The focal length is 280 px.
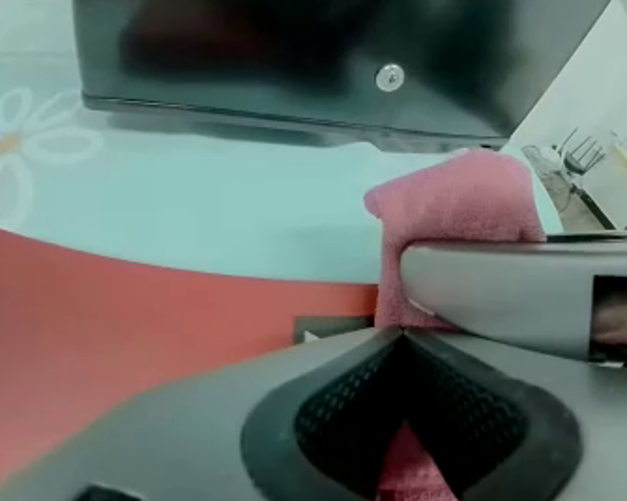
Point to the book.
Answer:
(85, 343)

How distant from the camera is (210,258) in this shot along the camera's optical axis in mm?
163

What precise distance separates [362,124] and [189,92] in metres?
0.122

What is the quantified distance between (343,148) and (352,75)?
6.7 centimetres

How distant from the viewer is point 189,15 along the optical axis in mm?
121

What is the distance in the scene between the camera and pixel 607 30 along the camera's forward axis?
55.8 cm

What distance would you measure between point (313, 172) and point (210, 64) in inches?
3.95

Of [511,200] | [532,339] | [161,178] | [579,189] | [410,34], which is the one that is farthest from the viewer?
[579,189]

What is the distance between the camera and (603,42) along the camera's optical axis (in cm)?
61.2

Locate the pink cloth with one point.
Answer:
(416,488)

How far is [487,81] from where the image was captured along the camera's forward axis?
17.3 centimetres

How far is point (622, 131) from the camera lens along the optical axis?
43.47 inches

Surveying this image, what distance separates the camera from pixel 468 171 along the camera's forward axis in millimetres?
88

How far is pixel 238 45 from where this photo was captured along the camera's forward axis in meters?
0.139

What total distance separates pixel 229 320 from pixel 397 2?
7.28 inches

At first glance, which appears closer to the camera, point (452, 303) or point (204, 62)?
point (452, 303)

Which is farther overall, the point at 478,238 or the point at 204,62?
the point at 204,62

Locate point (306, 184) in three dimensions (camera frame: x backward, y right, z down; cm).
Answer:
(-20.0, -0.6, -4.6)

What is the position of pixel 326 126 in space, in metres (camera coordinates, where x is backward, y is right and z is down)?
(-0.196, 0.006, -0.090)
